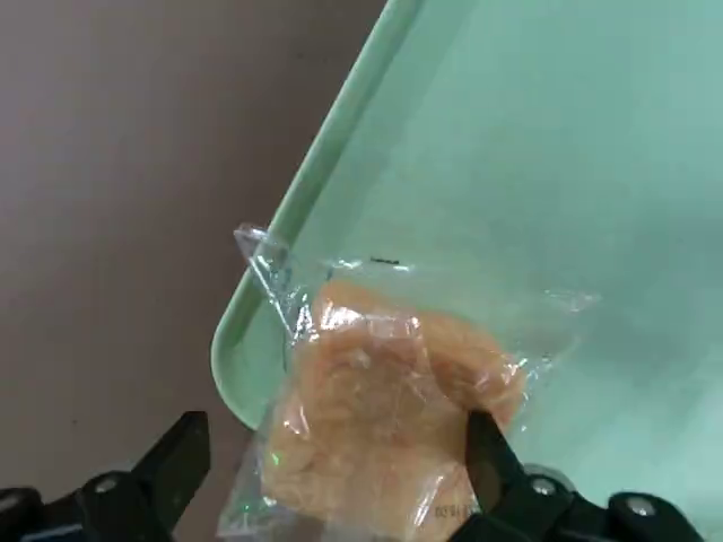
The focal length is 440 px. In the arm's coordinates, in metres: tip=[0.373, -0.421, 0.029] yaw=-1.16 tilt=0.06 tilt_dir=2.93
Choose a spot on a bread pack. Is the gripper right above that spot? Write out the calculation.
Bread pack: at (384, 424)
Where the gripper would land: (340, 419)
Gap right in the image ≈ 0.015 m
Gap up in the image ≈ 0.004 m
Image right, in the arm's axes = (cos(yaw), sin(yaw)) = (cos(-1.16), sin(-1.16)) = (0.399, -0.917)
Image up, in the arm's axes = (-sin(yaw), cos(yaw)) = (0.917, 0.399)
Move = gap right × image right + gap up × image up = 0.015 × (0.399, -0.917) + 0.004 × (0.917, 0.399) = (0.010, -0.012) m
New position = tip + move = (0.373, -0.421) + (0.010, -0.012) = (0.383, -0.433) m
Length of the move = √(0.010² + (-0.012)²) = 0.016 m
Lined up (within 0.02 m)? 0.016 < 0.02, so yes
